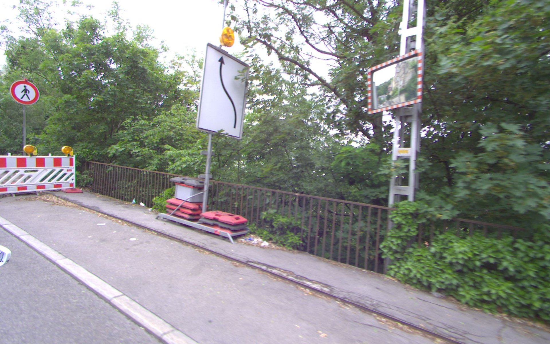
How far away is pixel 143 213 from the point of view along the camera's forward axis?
6590 mm

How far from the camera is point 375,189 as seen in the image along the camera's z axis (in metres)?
5.16

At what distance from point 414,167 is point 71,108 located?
9.99 metres

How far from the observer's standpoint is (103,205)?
7.03 meters

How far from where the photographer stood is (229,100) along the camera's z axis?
5964 millimetres

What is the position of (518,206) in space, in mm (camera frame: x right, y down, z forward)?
(2790, 301, 3257)

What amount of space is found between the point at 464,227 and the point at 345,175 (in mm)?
2149

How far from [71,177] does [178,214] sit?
19.3 feet

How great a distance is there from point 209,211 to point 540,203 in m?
5.44

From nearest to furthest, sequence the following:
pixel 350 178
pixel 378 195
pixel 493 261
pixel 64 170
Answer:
pixel 493 261
pixel 378 195
pixel 350 178
pixel 64 170

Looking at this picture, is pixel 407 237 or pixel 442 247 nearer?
pixel 442 247

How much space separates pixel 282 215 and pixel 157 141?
5.26 metres

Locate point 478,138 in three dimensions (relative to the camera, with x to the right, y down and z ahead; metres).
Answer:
(3.63, -0.70, 5.07)

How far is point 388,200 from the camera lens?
16.9 feet

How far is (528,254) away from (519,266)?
0.56 ft

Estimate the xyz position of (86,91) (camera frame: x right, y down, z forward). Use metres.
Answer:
(-5.98, -2.69, 8.93)

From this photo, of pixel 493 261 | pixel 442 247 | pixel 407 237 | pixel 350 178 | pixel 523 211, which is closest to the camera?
pixel 523 211

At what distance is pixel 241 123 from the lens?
632cm

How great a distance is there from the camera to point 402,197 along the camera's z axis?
483 centimetres

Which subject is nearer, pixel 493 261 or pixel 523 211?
pixel 523 211

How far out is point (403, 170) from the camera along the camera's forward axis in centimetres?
450

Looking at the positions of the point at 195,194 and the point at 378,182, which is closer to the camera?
the point at 378,182

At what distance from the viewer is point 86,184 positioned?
9307 mm
